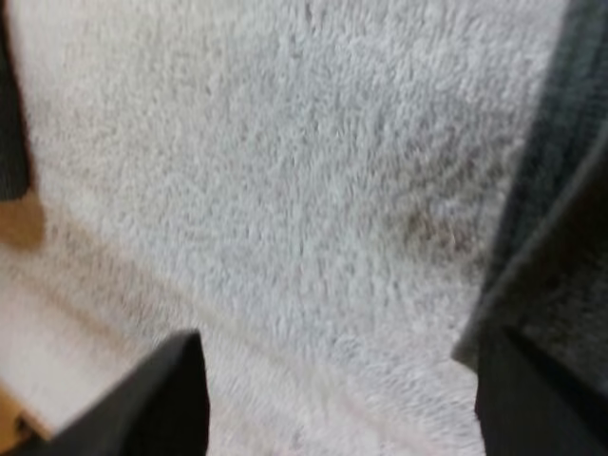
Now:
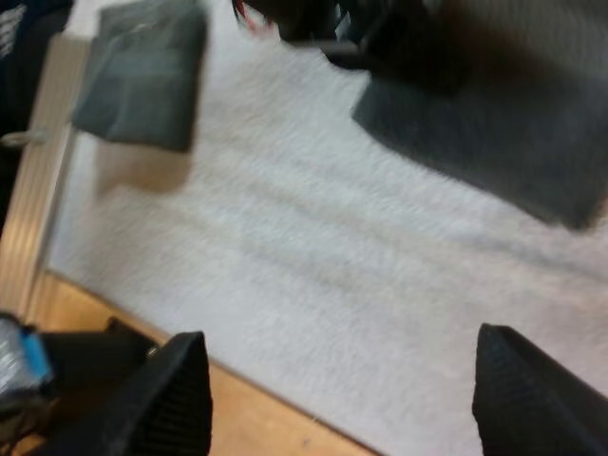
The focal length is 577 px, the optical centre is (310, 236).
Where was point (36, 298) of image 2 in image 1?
out of view
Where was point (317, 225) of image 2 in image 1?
[225, 351]
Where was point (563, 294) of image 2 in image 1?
out of view
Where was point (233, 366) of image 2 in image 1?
out of view
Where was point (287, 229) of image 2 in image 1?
hidden
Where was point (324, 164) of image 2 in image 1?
[210, 244]
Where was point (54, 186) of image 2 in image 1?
out of view
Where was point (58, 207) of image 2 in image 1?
out of view
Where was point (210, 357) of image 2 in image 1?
out of view
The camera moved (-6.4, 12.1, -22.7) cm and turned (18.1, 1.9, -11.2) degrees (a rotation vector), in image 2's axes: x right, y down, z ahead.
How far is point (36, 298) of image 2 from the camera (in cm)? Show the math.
Same point in image 1: out of view, so can't triangulate
Depth by eye ≈ 66.7 cm
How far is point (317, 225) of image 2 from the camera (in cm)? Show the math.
Same point in image 1: (225, 351)
Lens distortion: small
Corrected for the turn = (225, 351) rotated by (-18.1, -1.9, 11.2) degrees = (151, 536)
Shift in y = 536 - 225 = 311 px
Pixels from centre = 536 - 236 = 300 px
Depth = (focal length × move down - pixels from centre × move ahead) / shift = (577 × 12.1 - 300 × (-22.7)) / 311 = (6981.7 - (-6810)) / 311 = 13791.7 / 311 = 44.3 cm
